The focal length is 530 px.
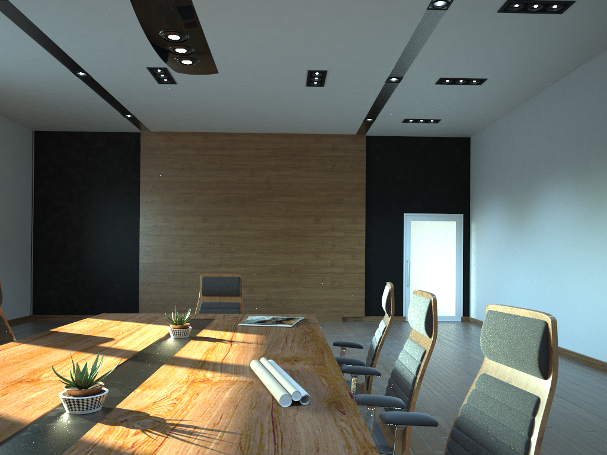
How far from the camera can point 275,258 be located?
10336mm

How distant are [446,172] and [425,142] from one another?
73 cm

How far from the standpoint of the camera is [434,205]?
415 inches

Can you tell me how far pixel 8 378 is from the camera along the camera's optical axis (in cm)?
210

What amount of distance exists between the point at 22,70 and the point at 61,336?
527 centimetres

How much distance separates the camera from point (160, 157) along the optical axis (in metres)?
10.3

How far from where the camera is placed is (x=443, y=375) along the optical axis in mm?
5743

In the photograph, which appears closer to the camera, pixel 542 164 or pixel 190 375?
pixel 190 375

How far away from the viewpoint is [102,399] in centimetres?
167

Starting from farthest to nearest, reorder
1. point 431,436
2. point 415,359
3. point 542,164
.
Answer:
point 542,164 > point 431,436 > point 415,359

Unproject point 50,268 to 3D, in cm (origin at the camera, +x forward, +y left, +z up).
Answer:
(1030, 497, -33)

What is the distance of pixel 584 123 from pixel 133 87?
20.0ft

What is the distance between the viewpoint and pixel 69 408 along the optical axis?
164 centimetres

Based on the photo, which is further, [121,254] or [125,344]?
[121,254]

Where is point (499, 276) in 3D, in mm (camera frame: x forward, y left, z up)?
(9097, -3394, -427)

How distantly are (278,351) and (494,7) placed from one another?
13.9 feet

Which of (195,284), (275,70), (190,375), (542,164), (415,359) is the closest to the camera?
(190,375)

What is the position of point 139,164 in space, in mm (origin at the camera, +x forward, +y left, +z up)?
(10363, 3234, 1725)

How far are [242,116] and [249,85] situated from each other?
168 centimetres

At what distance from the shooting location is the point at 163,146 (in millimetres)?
10287

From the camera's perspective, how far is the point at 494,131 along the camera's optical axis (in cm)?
938

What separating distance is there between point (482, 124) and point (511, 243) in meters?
2.37

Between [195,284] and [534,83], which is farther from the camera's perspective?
[195,284]
